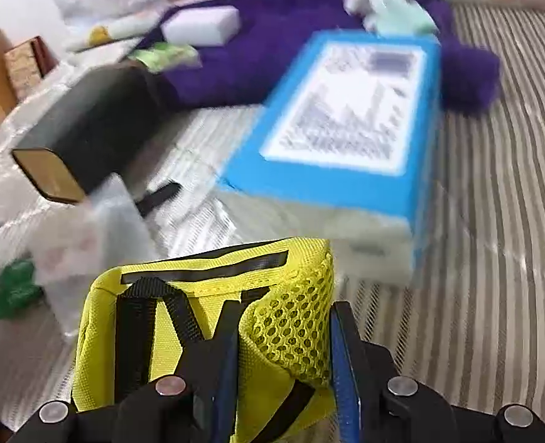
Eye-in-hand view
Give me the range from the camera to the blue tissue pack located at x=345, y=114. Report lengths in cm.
18.2 centimetres.
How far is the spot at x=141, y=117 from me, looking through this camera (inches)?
12.4 inches.
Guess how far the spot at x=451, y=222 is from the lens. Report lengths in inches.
7.8 inches.
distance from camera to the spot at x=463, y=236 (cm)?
19.2 centimetres.
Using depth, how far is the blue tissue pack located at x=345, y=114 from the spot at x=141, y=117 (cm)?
20.2 centimetres.
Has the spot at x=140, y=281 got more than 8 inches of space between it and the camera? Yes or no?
No.
